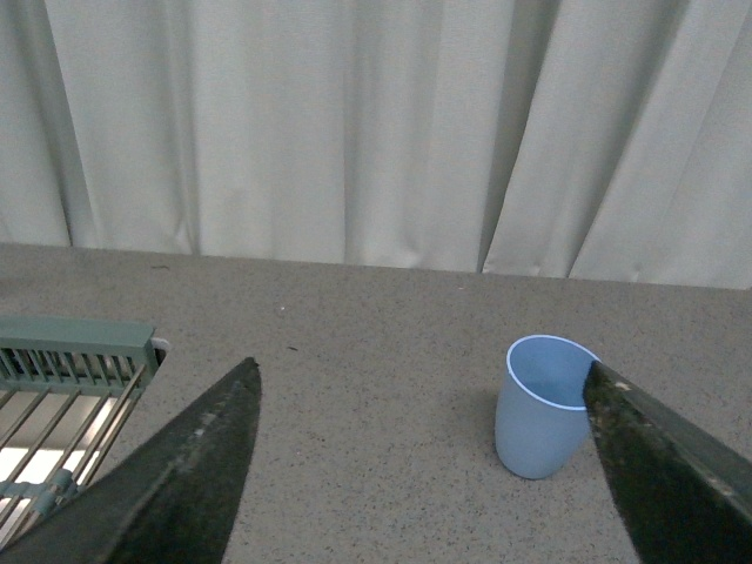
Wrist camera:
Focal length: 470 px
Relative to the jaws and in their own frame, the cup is 109 mm right, 177 mm down and 165 mm forward.
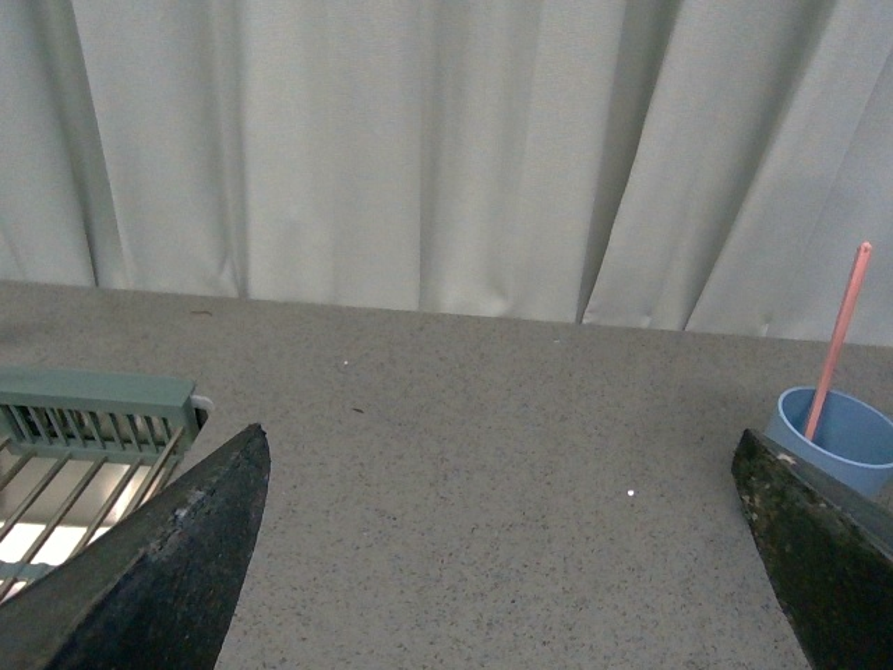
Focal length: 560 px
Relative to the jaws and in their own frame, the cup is 295 mm right, 207 mm down and 240 mm forward.
